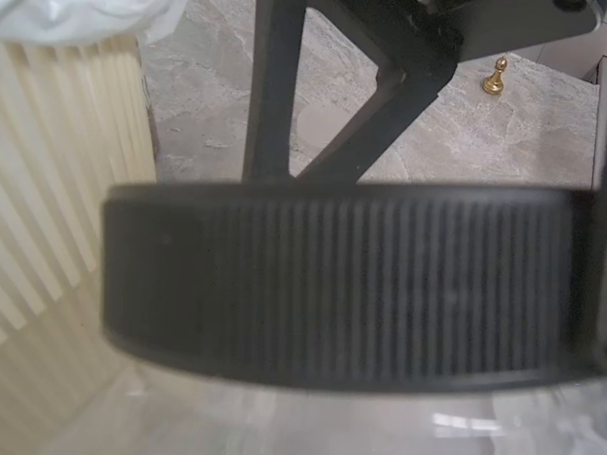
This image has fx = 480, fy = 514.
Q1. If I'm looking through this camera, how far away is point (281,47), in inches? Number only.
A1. 5.1

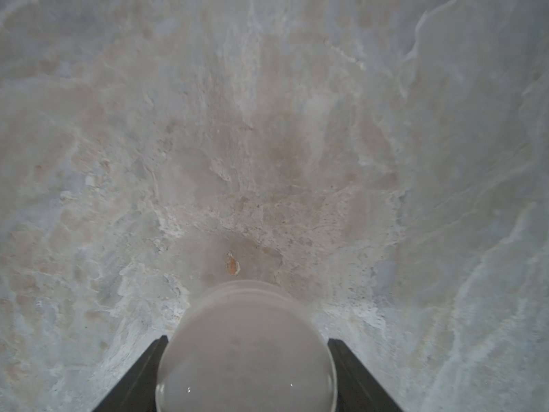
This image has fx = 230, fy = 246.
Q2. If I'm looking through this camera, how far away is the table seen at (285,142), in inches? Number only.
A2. 5.3

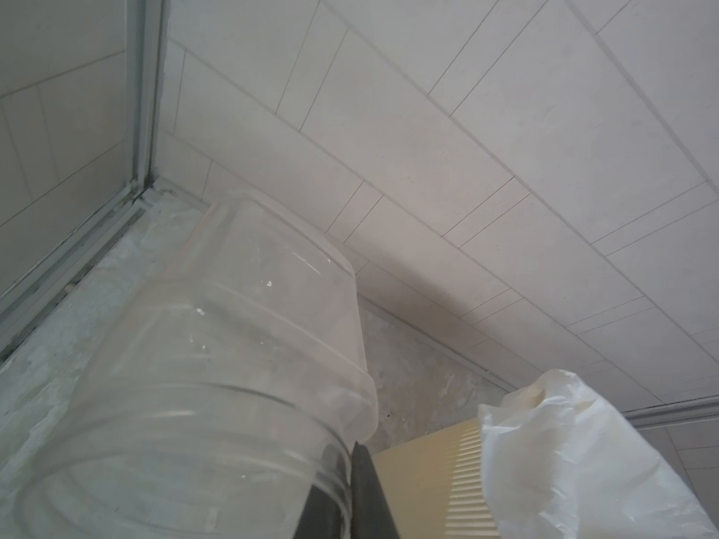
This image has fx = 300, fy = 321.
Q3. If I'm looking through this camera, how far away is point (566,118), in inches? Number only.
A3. 15.1

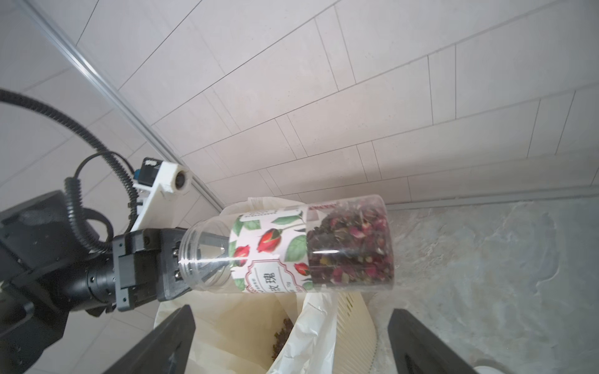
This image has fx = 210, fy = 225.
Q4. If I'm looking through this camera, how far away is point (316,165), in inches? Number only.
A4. 23.9

